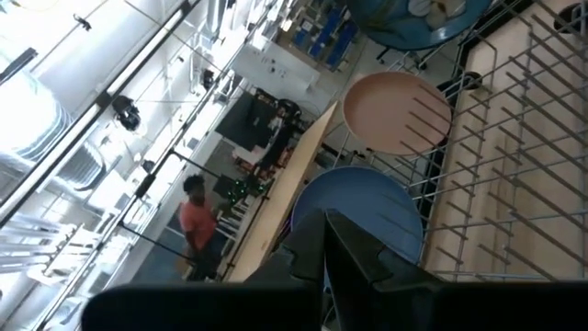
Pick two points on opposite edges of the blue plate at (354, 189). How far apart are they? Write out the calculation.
True size ≈ 18.9 cm
Edges: (304, 189), (421, 224)
Size in the image = sqrt((421 - 304)^2 + (224 - 189)^2) = 122 px
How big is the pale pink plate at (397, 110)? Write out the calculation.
True size ≈ 19.2 cm
Edges: (344, 113), (450, 113)
Size in the image = 450 - 344 = 106 px
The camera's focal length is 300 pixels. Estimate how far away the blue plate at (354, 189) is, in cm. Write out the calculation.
Distance = focal length * true size / size in the image = 300 * 18.9 / 122 = 46.5 cm
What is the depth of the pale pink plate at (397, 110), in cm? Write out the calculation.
Distance = focal length * true size / size in the image = 300 * 19.2 / 106 = 54.3 cm
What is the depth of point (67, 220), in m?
3.709
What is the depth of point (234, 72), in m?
4.865
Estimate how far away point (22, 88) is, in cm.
188.2
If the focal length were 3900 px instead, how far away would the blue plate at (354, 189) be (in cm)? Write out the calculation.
Distance = focal length * true size / size in the image = 3900 * 18.9 / 122 = 604.2 cm
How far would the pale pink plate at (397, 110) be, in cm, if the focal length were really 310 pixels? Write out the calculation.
Distance = focal length * true size / size in the image = 310 * 19.2 / 106 = 56.2 cm
